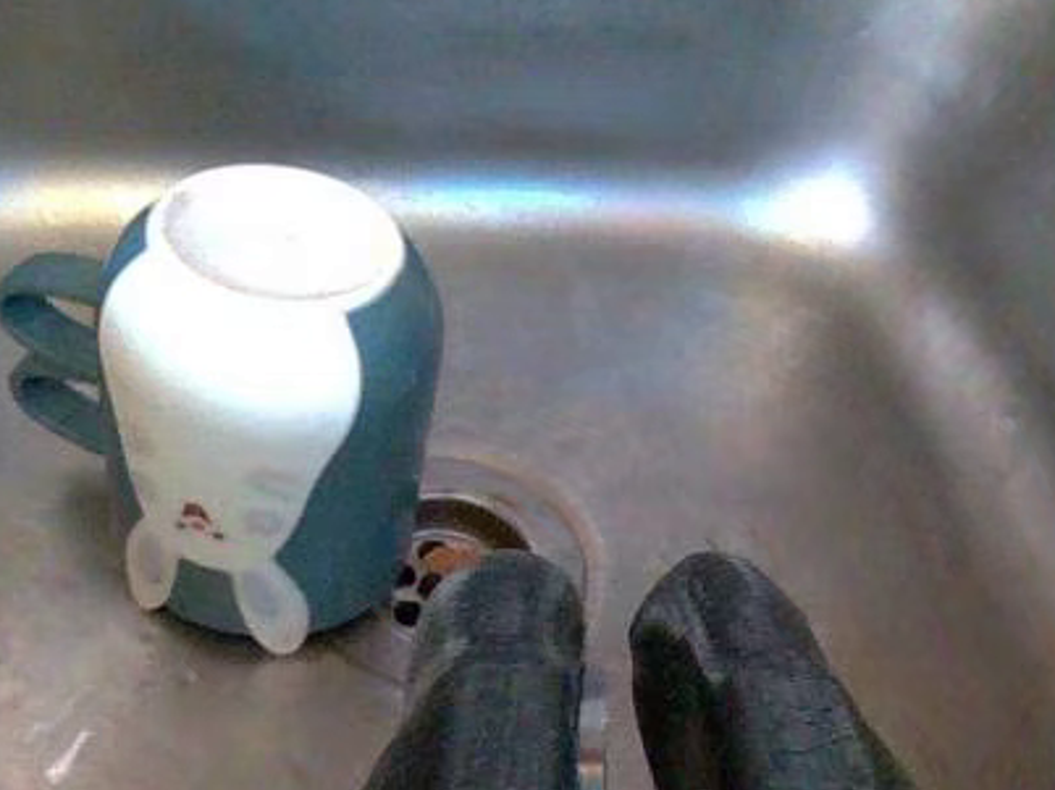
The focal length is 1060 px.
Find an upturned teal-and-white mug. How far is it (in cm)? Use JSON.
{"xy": [271, 397], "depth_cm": 21.7}
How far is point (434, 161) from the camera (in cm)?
34.9
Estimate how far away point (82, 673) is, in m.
0.264
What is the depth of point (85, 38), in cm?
29.5
